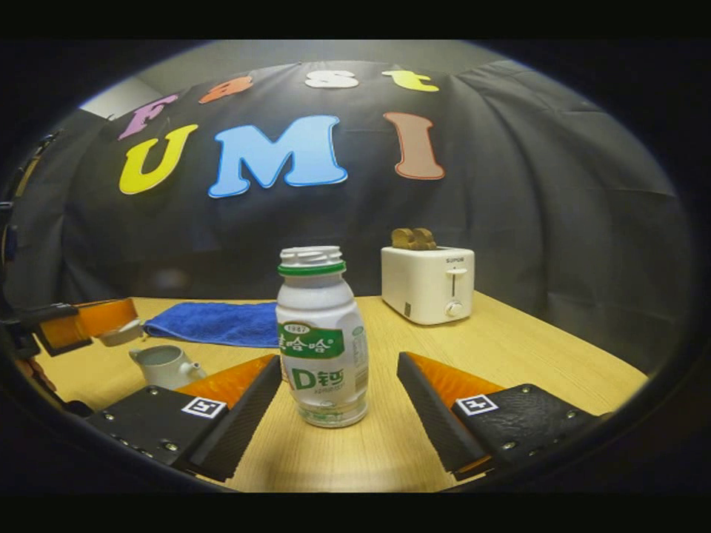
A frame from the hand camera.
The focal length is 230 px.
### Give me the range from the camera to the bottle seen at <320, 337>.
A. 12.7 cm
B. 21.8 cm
A

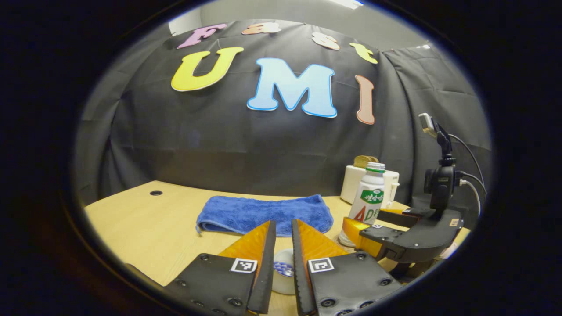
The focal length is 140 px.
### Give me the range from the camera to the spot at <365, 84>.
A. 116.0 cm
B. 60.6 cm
B

